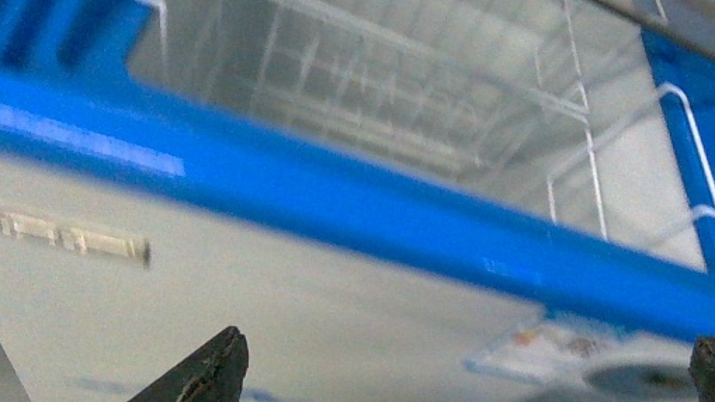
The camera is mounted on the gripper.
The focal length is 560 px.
Operator: How far do I shift left or right to line up with the chest freezer, in centimetres?
Robot: right: 2
Operator: Depth estimate for the chest freezer, please. Give it in centimetres. Number only.
Robot: 23
